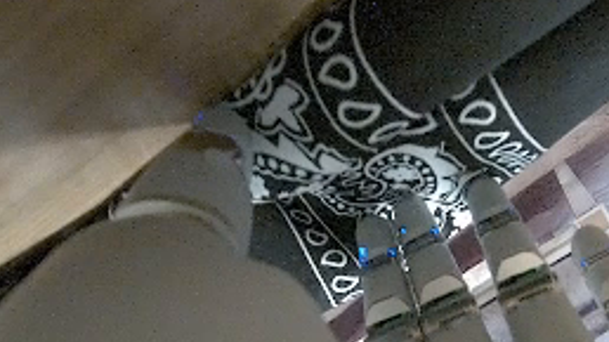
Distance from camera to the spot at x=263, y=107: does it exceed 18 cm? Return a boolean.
false
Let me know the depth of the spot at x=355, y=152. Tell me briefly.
Maybe 12.6 cm.
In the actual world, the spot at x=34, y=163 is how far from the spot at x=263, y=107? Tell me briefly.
Around 4.7 cm.
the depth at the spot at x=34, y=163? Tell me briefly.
Approximately 11.4 cm.
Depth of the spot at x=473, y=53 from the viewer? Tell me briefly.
The camera is 10.3 cm from the spot at x=473, y=53.
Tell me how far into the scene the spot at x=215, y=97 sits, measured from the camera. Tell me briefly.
About 14.4 cm from the camera.
